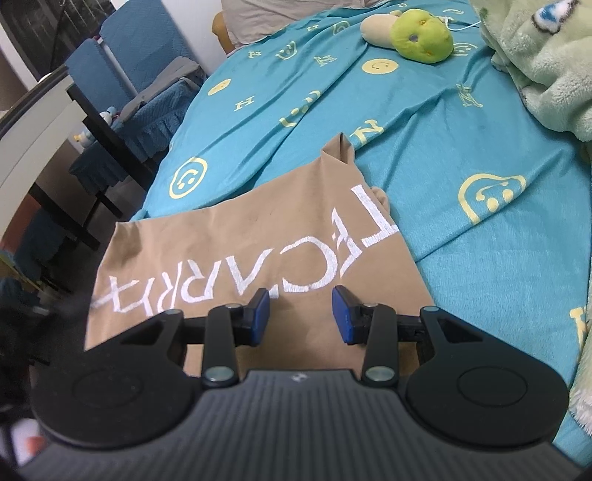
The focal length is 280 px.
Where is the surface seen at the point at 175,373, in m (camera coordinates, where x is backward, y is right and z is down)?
(-0.053, -0.029, 0.033)

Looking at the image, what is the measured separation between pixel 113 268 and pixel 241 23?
101.6 cm

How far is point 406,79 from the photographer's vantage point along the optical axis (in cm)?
35.5

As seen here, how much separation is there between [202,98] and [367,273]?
0.673 meters

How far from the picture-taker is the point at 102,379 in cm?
4.4

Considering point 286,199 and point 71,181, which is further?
point 71,181

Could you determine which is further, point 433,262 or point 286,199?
point 286,199

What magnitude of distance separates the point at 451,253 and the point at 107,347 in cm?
20.6

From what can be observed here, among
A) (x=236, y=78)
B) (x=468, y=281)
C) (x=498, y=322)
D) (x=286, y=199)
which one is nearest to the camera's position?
(x=498, y=322)

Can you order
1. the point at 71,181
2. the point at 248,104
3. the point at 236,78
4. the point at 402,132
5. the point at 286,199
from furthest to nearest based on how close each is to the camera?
the point at 71,181
the point at 236,78
the point at 248,104
the point at 402,132
the point at 286,199

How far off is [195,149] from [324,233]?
1.170 feet

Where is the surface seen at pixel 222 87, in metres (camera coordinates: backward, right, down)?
(-0.603, -0.197, -0.355)

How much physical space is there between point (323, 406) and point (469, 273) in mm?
166

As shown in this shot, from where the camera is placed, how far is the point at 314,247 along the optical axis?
0.566ft

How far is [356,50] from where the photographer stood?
462mm

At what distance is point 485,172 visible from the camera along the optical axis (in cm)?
21.1

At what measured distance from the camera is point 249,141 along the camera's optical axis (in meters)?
0.373

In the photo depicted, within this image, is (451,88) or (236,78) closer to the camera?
(451,88)

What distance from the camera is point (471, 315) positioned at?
0.499 feet

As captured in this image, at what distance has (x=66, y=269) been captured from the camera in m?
1.265

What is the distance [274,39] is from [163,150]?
66.5 cm

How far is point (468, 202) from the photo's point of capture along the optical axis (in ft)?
0.624

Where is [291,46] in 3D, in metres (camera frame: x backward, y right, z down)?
(-0.572, -0.026, -0.453)
